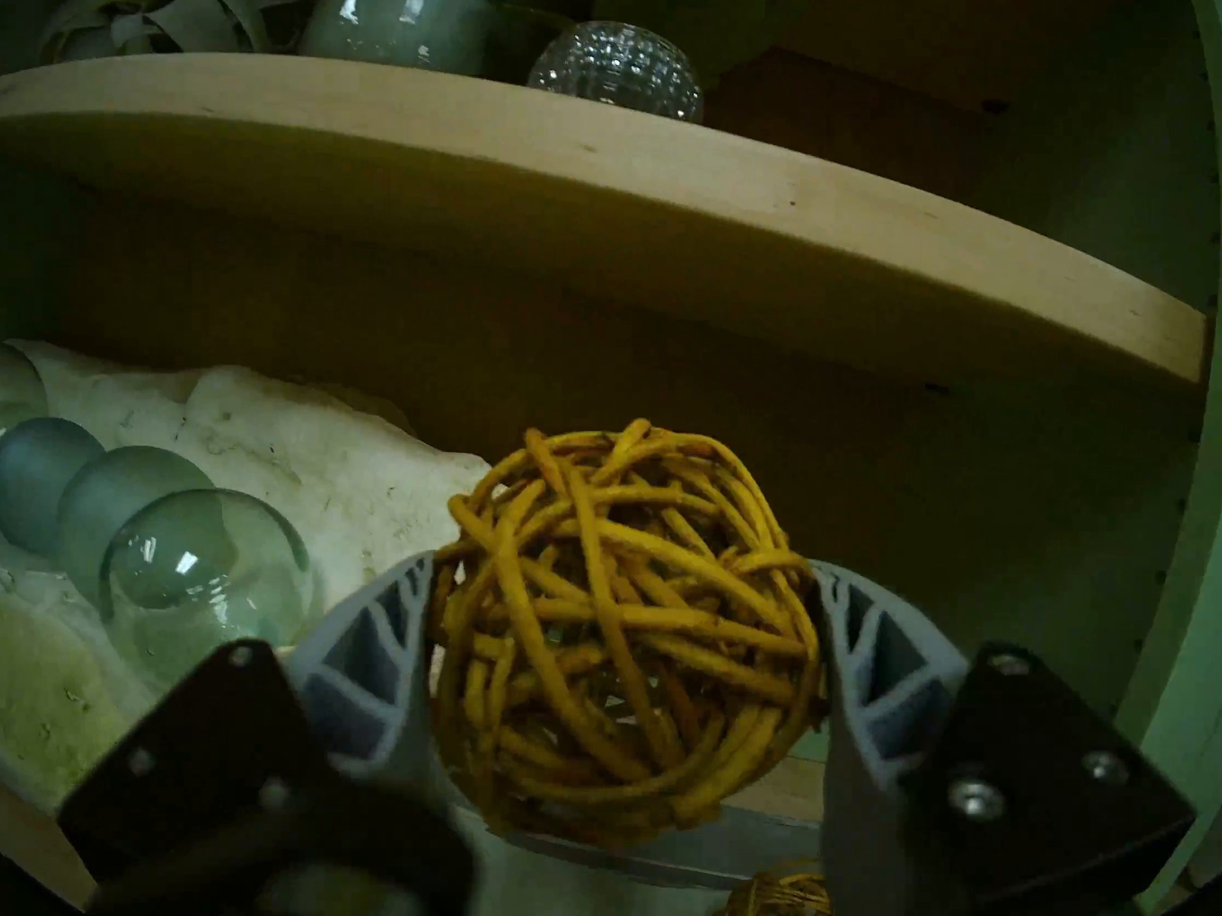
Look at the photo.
How wide should I open the fingers to get around the ball? No need to be exact. Answer: 7 centimetres
How much distance separates the camera from the ball? No need to be exact. Answer: 8 centimetres
